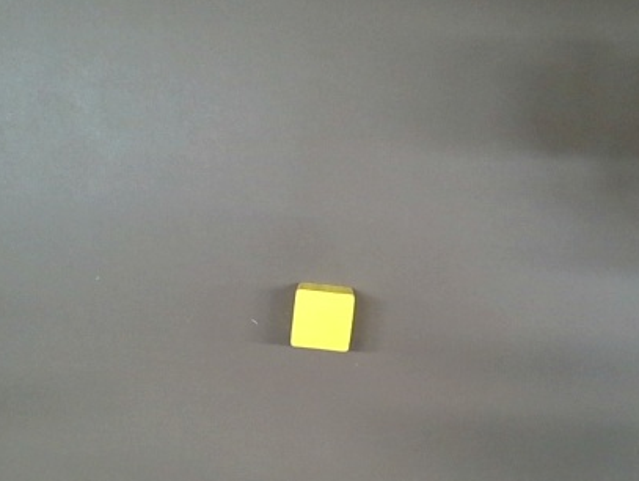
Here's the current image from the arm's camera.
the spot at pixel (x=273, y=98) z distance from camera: 545 mm.
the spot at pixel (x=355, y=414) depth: 561 mm.
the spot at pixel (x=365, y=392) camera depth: 560 mm.
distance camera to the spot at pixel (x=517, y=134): 542 mm.
